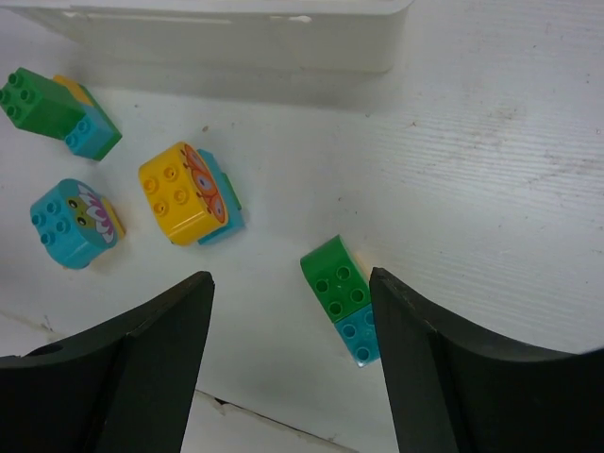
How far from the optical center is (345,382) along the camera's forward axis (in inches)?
10.74

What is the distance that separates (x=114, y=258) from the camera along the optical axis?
32.1 cm

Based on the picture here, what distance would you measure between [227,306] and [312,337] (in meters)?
0.072

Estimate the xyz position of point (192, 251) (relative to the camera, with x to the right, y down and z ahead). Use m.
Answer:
(-0.091, 0.018, 0.303)

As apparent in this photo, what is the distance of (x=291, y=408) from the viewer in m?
0.282

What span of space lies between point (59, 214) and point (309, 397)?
0.741 feet

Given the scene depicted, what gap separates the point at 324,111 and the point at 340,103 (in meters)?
0.013

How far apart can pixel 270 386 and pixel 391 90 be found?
23.9 centimetres

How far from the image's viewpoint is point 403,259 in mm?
264

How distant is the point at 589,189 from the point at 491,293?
9.1 cm

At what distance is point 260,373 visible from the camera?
0.289 meters

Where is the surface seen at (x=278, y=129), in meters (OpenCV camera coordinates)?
(-0.019, -0.076, 0.287)

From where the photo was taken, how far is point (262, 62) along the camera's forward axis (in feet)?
0.902

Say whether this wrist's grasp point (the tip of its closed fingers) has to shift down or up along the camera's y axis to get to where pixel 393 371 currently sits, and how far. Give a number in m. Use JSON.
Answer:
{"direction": "down", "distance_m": 0.024}

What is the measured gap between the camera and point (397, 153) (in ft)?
0.872

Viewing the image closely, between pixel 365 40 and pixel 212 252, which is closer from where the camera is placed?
pixel 365 40

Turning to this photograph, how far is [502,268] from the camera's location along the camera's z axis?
0.817 feet

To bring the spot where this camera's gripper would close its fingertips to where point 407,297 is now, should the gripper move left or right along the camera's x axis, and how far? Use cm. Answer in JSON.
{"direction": "right", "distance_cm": 3.5}

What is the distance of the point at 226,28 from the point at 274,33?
0.094 ft

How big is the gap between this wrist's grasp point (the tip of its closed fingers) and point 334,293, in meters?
0.090

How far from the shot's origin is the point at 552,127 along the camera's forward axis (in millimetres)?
242

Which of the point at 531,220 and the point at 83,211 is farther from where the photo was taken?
the point at 83,211

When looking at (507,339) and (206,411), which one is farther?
(206,411)

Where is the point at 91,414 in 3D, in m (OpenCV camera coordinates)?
(-0.038, 0.033, 0.065)

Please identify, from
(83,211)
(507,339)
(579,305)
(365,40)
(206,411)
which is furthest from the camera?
(206,411)

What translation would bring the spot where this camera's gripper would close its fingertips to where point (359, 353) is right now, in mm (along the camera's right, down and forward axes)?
(39, 57, 79)

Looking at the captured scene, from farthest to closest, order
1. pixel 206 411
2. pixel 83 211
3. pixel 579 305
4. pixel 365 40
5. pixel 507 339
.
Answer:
pixel 206 411 → pixel 83 211 → pixel 579 305 → pixel 365 40 → pixel 507 339
